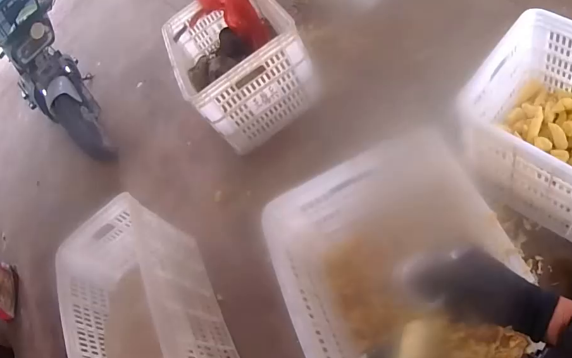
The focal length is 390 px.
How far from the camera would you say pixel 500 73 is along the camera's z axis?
0.714 metres

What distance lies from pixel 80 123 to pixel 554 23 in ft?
5.210

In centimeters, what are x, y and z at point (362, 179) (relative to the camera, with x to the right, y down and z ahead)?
(14.5, 0.0, 73.1)

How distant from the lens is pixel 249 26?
1.266 metres

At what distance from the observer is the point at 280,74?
3.385 ft

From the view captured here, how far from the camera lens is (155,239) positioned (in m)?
0.895

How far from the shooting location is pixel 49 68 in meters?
1.316

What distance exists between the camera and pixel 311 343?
589 mm

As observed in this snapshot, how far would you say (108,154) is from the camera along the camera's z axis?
152.2 centimetres

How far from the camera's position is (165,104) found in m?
1.472

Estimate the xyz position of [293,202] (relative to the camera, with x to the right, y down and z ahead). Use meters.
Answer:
(0.014, 0.042, 0.728)

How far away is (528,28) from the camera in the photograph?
68.7 cm

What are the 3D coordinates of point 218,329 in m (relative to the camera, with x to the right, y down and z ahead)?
(-0.188, 0.372, 0.923)
